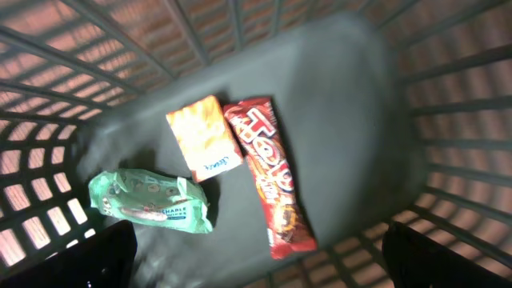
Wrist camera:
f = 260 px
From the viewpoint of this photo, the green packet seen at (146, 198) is 256 mm away.
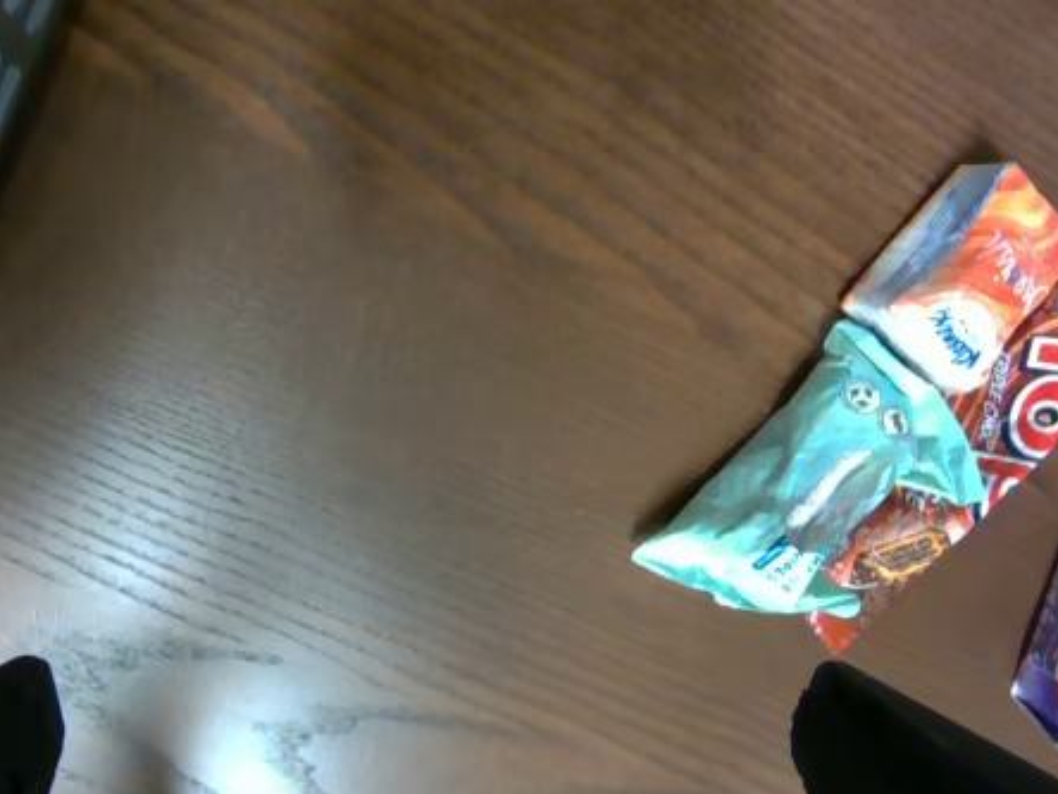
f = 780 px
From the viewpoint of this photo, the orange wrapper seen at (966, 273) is 279 mm away.
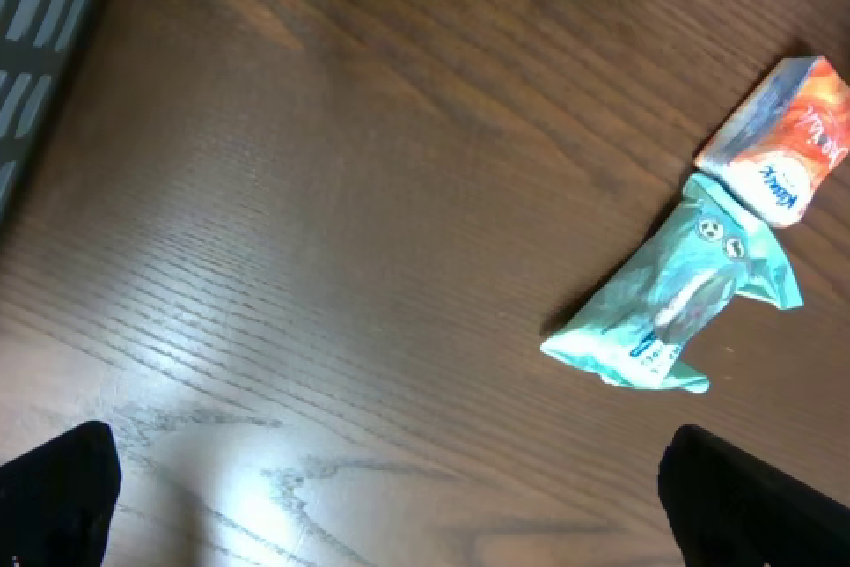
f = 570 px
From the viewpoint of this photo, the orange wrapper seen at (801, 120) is 278 mm away.
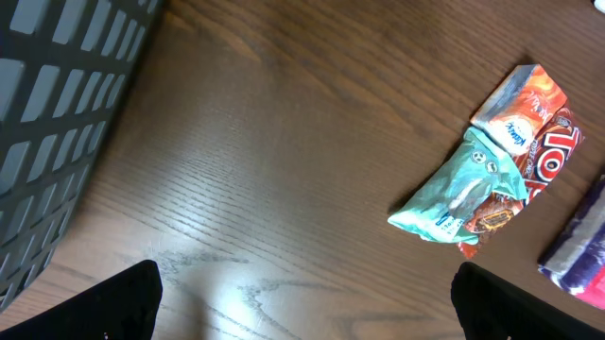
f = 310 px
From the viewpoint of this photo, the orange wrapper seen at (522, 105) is 280 mm away.
